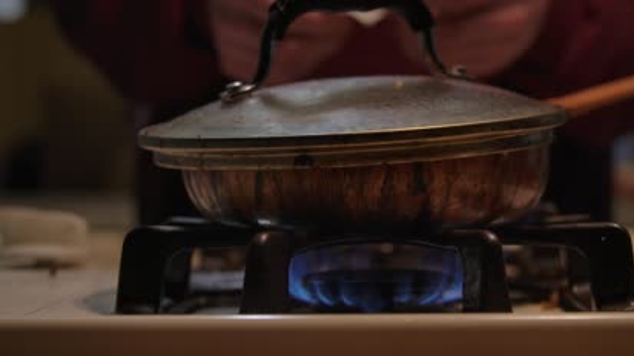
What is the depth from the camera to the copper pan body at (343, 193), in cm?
94.9
